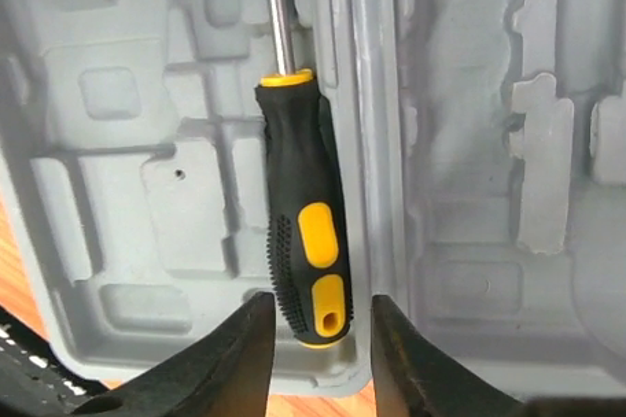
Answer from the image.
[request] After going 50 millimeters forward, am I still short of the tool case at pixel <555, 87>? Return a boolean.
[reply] false
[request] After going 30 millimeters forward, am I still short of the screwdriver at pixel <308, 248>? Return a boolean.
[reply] false
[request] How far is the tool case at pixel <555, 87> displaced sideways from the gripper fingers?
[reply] right: 5.9 centimeters
